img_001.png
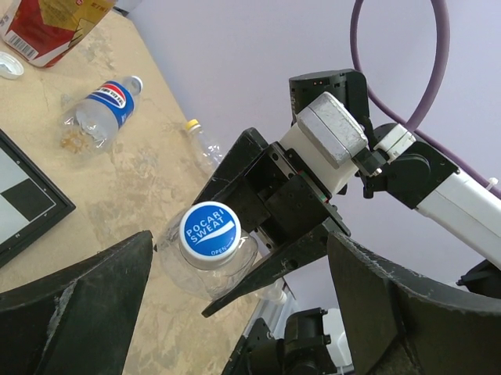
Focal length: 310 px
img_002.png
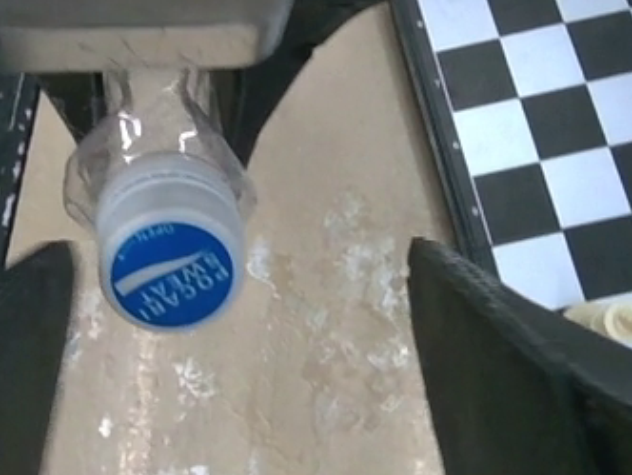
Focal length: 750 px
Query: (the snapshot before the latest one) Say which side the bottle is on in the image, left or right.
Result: left
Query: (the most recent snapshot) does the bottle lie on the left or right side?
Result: left
